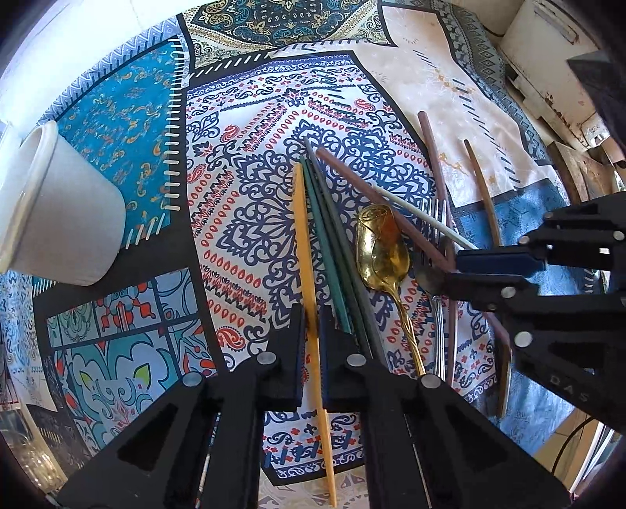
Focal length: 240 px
distance camera the point at <513, 237>
A rough figure will do. Tell me briefly. Somewhere near 14 cm.
Does the point at <404, 352> fall at a range of less than 6 cm from the camera? Yes or no? No
Can you tell how far the point at <362, 285> is from the camera? A rough figure will do. Tell me briefly. Looks like 13 cm.
How far off is the point at <231, 107> from whoever took this picture? A rough figure will do. Tell me briefly. 16 cm.
Is it the point at <156, 127> or the point at <363, 325> that's closer to the camera? Tell me briefly. The point at <363, 325> is in front.
How far are the point at <363, 325> and the point at <404, 352> from each other? A rough figure will do. Tell me briefly. Around 3 cm, point to point.
Say how far the point at <236, 94> is from the point at <362, 285>. A rough figure will do. Tell me briefly. Around 18 cm, point to point.
